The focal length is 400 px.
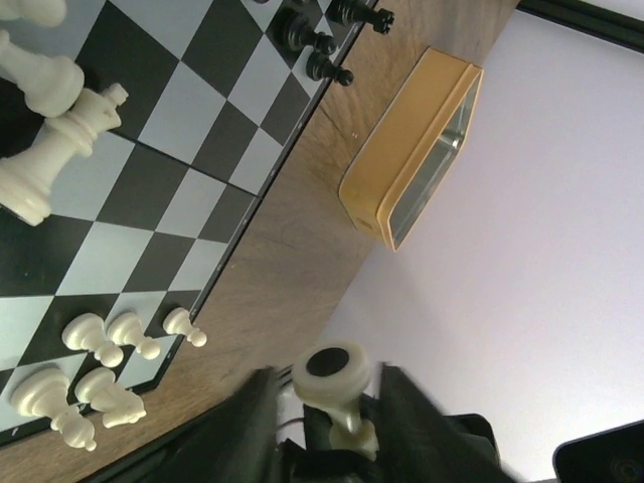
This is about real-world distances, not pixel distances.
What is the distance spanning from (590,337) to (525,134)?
0.35 meters

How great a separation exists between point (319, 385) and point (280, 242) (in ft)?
0.83

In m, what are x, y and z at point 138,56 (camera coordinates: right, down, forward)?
(-0.059, -0.059, 0.122)

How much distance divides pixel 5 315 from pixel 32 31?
0.297 feet

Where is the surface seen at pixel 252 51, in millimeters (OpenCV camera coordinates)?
(-31, -81, 164)

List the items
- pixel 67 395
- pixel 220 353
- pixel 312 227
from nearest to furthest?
pixel 67 395
pixel 220 353
pixel 312 227

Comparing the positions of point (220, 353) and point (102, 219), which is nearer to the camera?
point (102, 219)

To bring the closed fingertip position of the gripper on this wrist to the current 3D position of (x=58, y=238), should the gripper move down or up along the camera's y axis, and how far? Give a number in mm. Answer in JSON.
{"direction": "up", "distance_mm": 37}

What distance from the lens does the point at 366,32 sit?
0.27 meters

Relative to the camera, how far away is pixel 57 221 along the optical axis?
129 mm

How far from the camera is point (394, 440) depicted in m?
0.08

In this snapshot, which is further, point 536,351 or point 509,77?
point 509,77

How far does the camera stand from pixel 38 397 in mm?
153

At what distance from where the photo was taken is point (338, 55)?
22.6 centimetres

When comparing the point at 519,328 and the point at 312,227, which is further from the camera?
the point at 519,328

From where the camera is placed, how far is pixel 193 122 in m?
0.16

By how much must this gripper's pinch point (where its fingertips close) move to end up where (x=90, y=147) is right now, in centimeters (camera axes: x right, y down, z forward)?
(-6.8, -6.3, 1.7)

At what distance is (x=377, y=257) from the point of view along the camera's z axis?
728 millimetres

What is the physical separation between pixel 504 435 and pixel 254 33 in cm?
71.4

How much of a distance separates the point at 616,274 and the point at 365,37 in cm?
58.8

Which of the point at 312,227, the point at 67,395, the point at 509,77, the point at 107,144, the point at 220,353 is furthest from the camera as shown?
the point at 509,77

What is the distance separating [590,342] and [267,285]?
0.56 m

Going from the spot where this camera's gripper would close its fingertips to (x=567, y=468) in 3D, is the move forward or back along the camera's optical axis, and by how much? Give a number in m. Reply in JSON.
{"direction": "forward", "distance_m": 0.036}

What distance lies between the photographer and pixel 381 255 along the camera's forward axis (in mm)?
726

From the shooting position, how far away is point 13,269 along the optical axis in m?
0.12

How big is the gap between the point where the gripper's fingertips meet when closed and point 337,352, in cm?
0.9

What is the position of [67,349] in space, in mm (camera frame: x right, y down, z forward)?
(-108, 44, 164)
